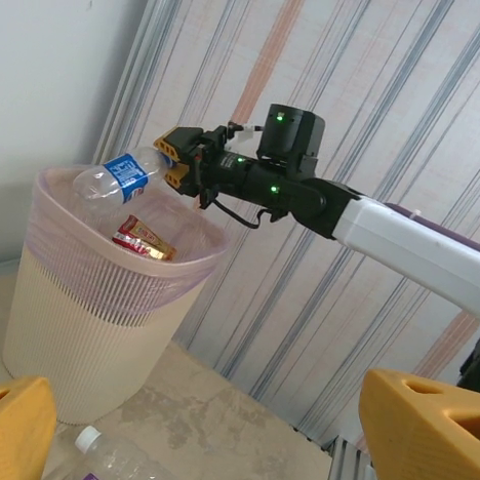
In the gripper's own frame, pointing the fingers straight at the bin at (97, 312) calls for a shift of 12.6cm left and 21.3cm down.
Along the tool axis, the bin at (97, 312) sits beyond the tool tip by 32.5cm.
